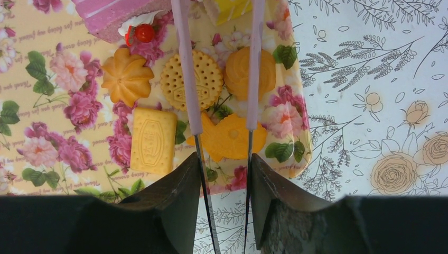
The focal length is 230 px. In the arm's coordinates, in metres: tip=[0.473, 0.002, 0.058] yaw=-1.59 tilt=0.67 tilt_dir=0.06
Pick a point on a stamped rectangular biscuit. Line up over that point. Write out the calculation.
Stamped rectangular biscuit: at (154, 121)
Going straight down, the gripper lands at: (227, 144)
Gap right in the image: about -0.059 m
Gap up in the image: about 0.017 m
Image right, in the arm's axes = (cos(yaw), sin(yaw)) = (cos(-1.59), sin(-1.59)) = (-0.019, -1.000)
Image up, in the arm's axes = (-sin(yaw), cos(yaw)) = (1.000, -0.019)
Move = gap right * image right + gap up * image up = -0.059 * (-0.019, -1.000) + 0.017 * (1.000, -0.019) = (0.018, 0.059) m
New position = tip + move = (0.473, 0.002) + (0.018, 0.059) = (0.491, 0.061) m
Distance to move = sqrt(0.018^2 + 0.059^2) = 0.062 m
Lined up already (within 0.02 m)? 0.062 >= 0.02, so no
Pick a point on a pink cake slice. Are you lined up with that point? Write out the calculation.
Pink cake slice: at (104, 14)
Going straight down, the gripper lands at: (227, 144)
Gap right in the image: about -0.082 m
Gap up in the image: about 0.093 m
Image right, in the arm's axes = (cos(yaw), sin(yaw)) = (cos(-1.59), sin(-1.59)) = (-0.019, -1.000)
Image up, in the arm's axes = (-sin(yaw), cos(yaw)) = (1.000, -0.019)
Move = gap right * image right + gap up * image up = -0.082 * (-0.019, -1.000) + 0.093 * (1.000, -0.019) = (0.095, 0.080) m
New position = tip + move = (0.473, 0.002) + (0.095, 0.080) = (0.568, 0.082) m
Distance to move = sqrt(0.095^2 + 0.080^2) = 0.124 m
Lined up (within 0.02 m)? 0.124 >= 0.02, so no
